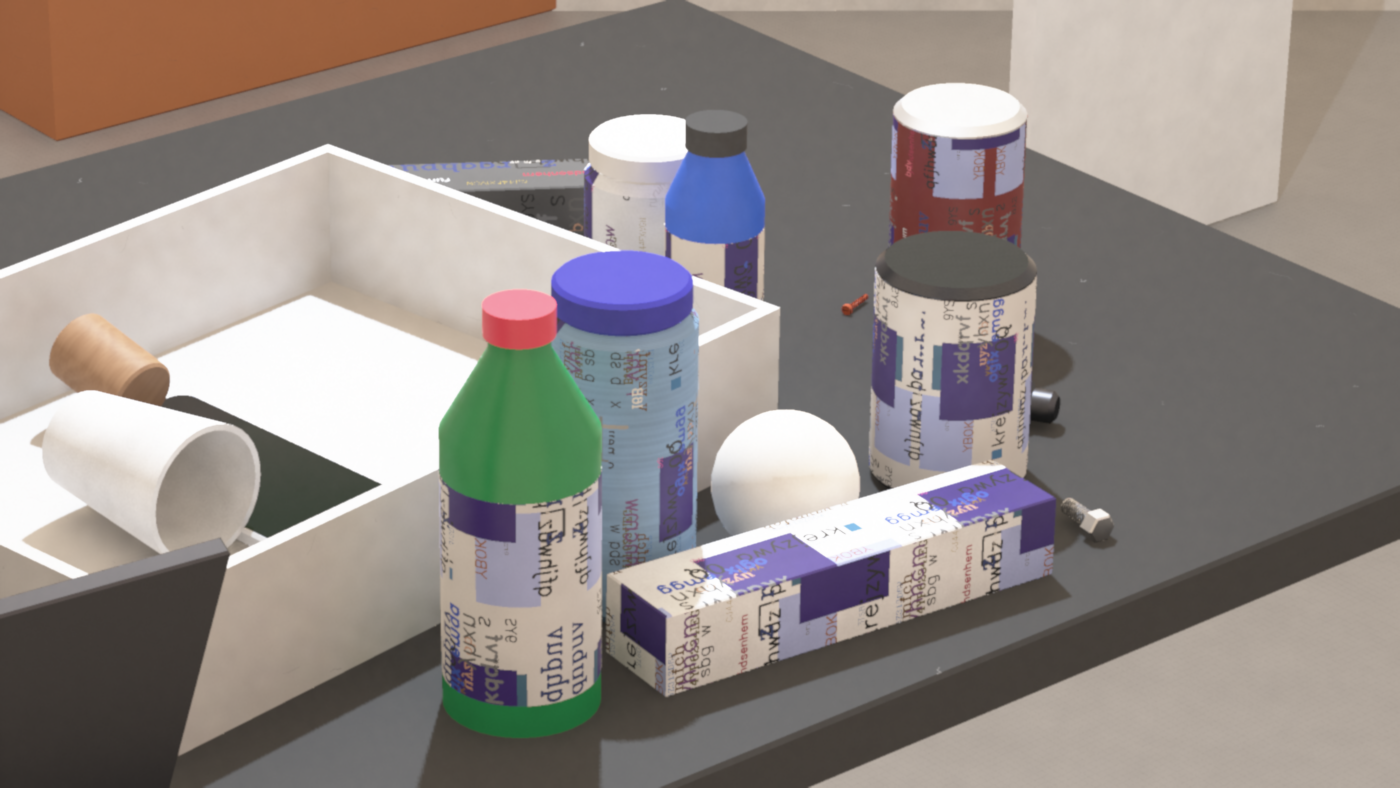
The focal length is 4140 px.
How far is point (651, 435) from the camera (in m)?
1.767
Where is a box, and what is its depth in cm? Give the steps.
Pixel: (828, 576)
Edges: (607, 644), (1055, 509)
Size in pixels = sqrt((1055 - 607)**2 + (644 - 509)**2) = 468 px
Real size ~ 21.5 cm
Depth = focal length * real size / size in pixels = 4140 * 21.5 / 468 = 190.2 cm
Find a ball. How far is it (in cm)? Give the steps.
Pixel: (781, 471)
Edges: (711, 485), (847, 445)
Size in pixels = sqrt((847 - 711)**2 + (485 - 445)**2) = 142 px
Real size ~ 6.3 cm
Depth = focal length * real size / size in pixels = 4140 * 6.3 / 142 = 183.7 cm
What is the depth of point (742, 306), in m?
1.939
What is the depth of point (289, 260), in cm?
210.2
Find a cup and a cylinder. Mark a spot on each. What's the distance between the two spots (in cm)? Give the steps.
Cup: pixel (153, 469), depth ~ 181.4 cm
Cylinder: pixel (107, 362), depth ~ 193.8 cm
Offset across the image ~ 6.1 cm
Depth offset = 193.8 - 181.4 = 12.4 cm
Distance = sqrt(offset across the image**2 + depth offset**2) = sqrt(6.1**2 + 12.4**2) = 13.8 cm
